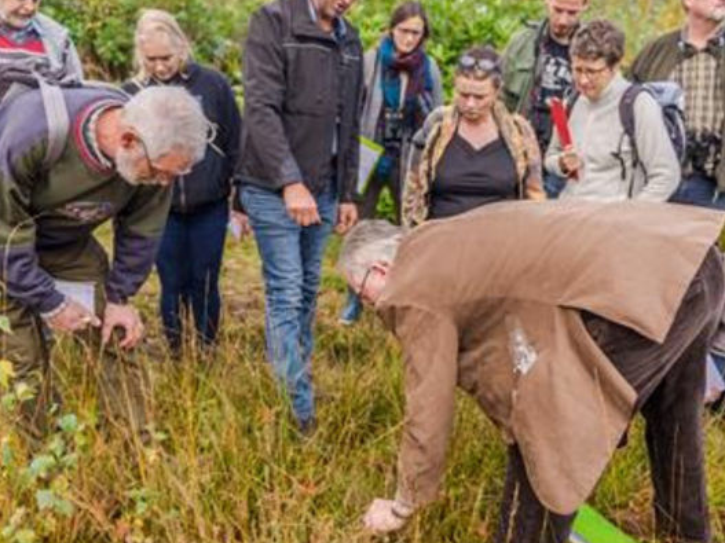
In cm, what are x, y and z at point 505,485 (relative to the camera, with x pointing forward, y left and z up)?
(214, -39, -58)

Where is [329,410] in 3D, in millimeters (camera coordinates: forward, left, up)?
(3107, 134, -557)

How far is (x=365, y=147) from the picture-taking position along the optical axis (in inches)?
163

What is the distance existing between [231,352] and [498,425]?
1.32m

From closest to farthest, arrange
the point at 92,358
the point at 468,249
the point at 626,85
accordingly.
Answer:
the point at 468,249 → the point at 92,358 → the point at 626,85

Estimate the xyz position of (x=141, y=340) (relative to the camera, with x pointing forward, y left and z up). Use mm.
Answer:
(3193, 927, -288)

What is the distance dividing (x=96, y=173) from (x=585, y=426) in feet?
5.15

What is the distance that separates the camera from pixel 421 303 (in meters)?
1.90

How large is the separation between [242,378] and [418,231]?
55.8 inches

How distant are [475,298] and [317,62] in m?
1.55

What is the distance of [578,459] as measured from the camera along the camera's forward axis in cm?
191

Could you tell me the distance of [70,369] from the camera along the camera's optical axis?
3100 millimetres

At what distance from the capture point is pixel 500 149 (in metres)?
3.45

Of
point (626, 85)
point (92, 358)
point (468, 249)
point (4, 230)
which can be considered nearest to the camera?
point (468, 249)

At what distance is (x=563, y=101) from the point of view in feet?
12.4

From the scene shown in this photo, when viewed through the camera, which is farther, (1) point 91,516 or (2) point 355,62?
(2) point 355,62

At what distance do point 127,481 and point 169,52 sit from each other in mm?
1815

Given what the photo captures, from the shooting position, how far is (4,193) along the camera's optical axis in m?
2.26

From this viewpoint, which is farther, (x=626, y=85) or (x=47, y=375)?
(x=626, y=85)

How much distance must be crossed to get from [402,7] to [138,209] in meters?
2.06

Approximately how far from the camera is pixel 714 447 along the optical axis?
9.78 feet

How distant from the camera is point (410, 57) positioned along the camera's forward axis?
416cm
